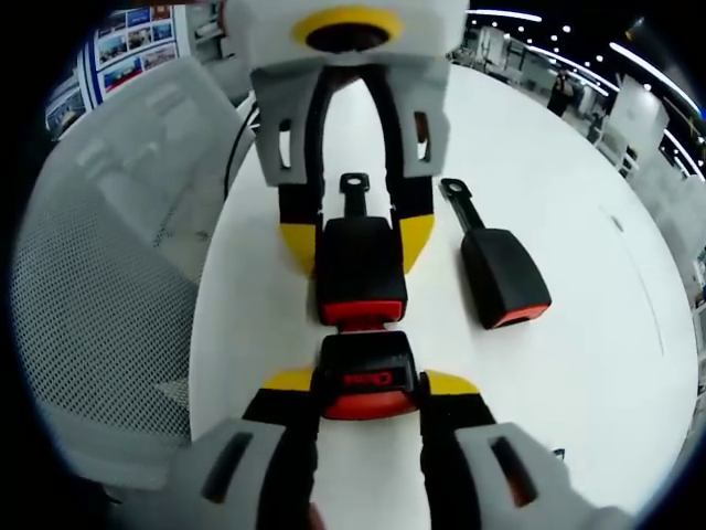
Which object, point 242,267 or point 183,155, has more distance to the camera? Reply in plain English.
Comparing point 242,267 with point 183,155, the object at greater depth is point 183,155.
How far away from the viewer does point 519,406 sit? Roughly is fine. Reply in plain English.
The range from the camera to point 519,406 is 11 cm.
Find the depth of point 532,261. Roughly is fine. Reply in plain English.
Relative to the camera, point 532,261 sits at a depth of 14 cm.
